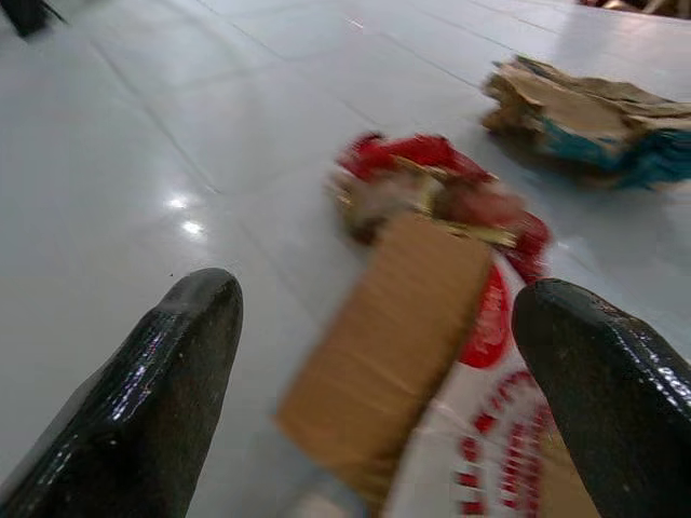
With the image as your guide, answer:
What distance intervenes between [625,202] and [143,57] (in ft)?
1.000

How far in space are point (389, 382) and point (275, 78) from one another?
0.239 meters

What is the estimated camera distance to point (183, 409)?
0.220ft

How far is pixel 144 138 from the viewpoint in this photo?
0.219 m

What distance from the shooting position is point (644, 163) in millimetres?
204

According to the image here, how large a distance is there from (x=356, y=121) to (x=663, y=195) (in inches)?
6.78

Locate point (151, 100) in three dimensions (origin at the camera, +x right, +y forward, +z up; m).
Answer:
(-0.111, 0.248, 0.090)

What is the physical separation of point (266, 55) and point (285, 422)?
0.283 metres

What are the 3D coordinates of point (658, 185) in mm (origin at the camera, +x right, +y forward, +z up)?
(173, 240, 41)

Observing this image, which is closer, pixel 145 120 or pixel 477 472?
pixel 477 472

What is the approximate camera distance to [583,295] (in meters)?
0.085

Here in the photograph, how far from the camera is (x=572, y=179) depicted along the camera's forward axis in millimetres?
234

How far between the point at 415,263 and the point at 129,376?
0.294 feet

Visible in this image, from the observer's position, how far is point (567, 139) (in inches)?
8.14

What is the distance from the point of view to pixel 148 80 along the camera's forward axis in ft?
0.876

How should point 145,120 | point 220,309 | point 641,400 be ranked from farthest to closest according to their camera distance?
point 145,120 → point 220,309 → point 641,400

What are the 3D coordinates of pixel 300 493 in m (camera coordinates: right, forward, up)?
(-0.011, 0.106, -0.057)

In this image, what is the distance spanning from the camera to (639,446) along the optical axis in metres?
0.062

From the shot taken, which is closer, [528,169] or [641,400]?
[641,400]

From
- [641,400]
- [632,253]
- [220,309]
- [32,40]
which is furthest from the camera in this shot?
[32,40]

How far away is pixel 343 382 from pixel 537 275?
0.092m

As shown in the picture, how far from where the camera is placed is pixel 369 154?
0.549 ft

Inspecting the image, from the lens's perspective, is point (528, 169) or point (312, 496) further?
point (528, 169)
